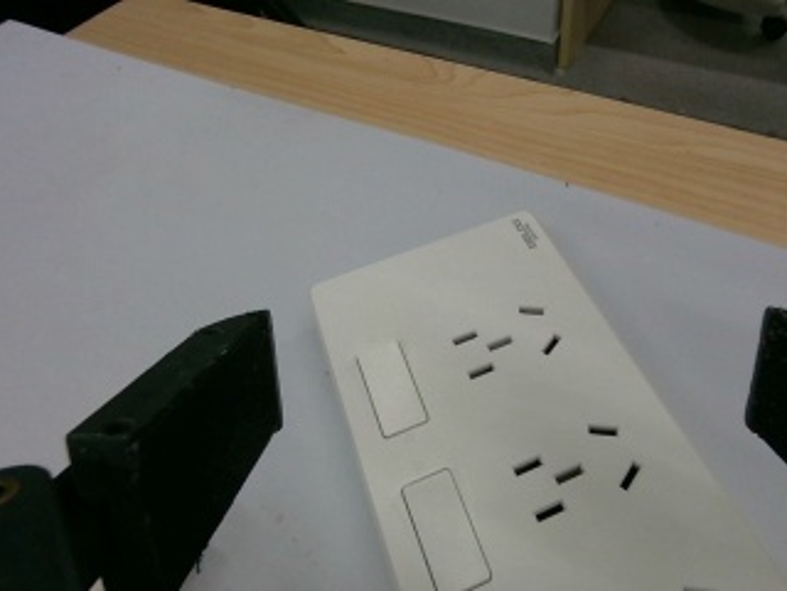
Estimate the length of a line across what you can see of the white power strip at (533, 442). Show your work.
Physical span ≈ 8.4 cm
Endpoints: (373, 499), (658, 398)
Span in the image = √((658 − 373)² + (499 − 398)²) = 302 px
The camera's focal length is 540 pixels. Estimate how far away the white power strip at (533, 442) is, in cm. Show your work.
Depth = focal length × physical span / span in the image = 540 × 8.4 / 302 = 15.0 cm
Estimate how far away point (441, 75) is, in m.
0.334
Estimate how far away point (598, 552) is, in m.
0.130
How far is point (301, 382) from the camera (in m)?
0.190
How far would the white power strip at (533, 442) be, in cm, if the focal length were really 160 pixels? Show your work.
Depth = focal length × physical span / span in the image = 160 × 8.4 / 302 = 4.5 cm
